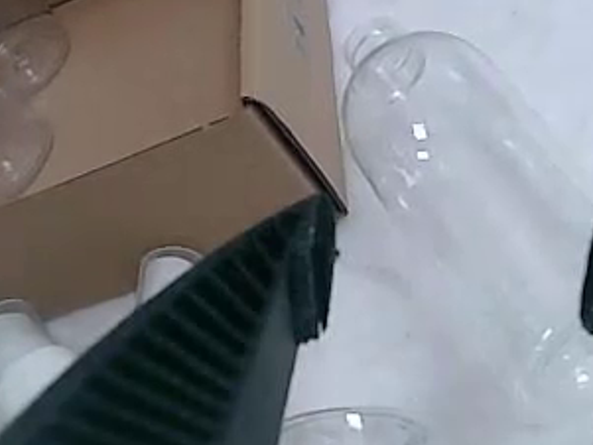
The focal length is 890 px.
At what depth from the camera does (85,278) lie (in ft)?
0.847

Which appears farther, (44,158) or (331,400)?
(44,158)

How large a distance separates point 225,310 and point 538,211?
0.131 m

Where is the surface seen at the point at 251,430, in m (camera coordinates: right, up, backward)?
(-0.005, -0.023, -0.106)

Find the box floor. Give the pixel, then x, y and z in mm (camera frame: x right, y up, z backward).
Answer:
(156, 71), at (-51, 55, -329)

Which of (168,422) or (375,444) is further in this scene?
(375,444)

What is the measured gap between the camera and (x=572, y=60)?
24.5 centimetres

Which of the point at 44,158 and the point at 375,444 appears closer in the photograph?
the point at 375,444

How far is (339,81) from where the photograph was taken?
0.278 metres

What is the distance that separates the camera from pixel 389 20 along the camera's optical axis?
0.943 ft

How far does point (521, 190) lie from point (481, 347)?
0.044 metres

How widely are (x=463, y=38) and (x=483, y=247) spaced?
0.077 meters

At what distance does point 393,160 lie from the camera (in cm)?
25.2

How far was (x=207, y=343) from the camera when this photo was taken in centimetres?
10.8

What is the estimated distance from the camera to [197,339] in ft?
0.353

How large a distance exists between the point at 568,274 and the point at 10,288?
153 mm

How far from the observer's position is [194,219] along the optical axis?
0.239 meters

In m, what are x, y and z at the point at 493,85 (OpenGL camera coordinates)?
(0.057, 0.039, -0.252)
